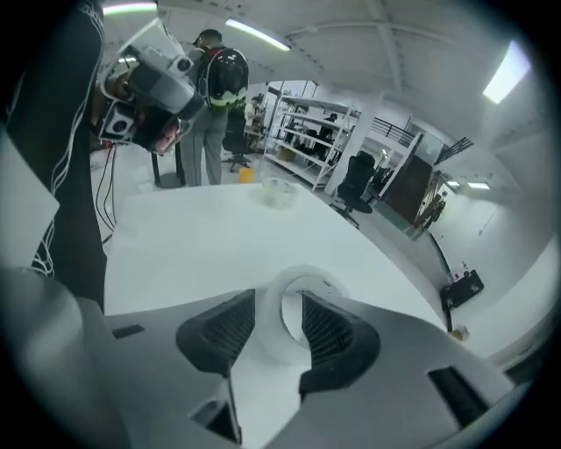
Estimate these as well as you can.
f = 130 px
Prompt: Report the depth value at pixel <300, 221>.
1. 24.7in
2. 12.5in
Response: 2. 12.5in

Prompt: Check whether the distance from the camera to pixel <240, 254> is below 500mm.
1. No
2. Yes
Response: 2. Yes

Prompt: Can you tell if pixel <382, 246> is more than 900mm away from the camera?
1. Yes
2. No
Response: 1. Yes

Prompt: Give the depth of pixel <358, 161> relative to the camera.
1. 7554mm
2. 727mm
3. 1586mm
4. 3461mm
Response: 3. 1586mm

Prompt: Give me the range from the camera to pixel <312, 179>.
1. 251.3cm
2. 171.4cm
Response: 1. 251.3cm

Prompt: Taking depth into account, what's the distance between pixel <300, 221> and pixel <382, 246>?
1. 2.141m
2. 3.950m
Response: 1. 2.141m

